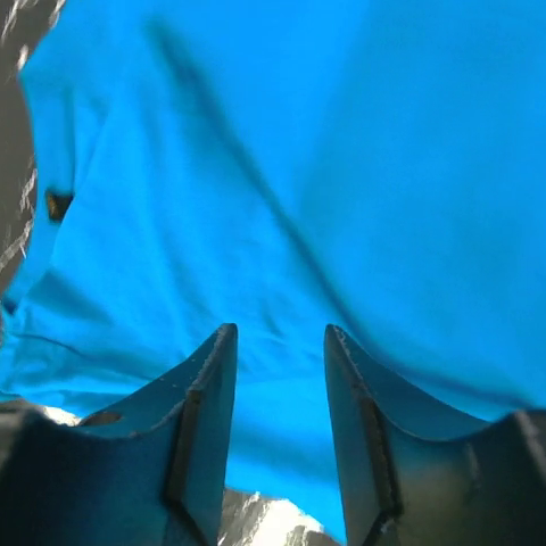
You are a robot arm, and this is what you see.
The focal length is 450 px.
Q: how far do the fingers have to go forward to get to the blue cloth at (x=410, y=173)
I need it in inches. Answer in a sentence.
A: The fingertips would draw level with the blue cloth at (x=410, y=173) after a forward move of 3.2 inches.
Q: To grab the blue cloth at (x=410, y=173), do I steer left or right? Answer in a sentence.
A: With the gripper as reference, the blue cloth at (x=410, y=173) sits to the right.
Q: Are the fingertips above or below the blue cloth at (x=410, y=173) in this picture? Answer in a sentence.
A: The fingertips appear below the blue cloth at (x=410, y=173) in the picture.
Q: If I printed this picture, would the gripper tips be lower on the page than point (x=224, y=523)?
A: No.
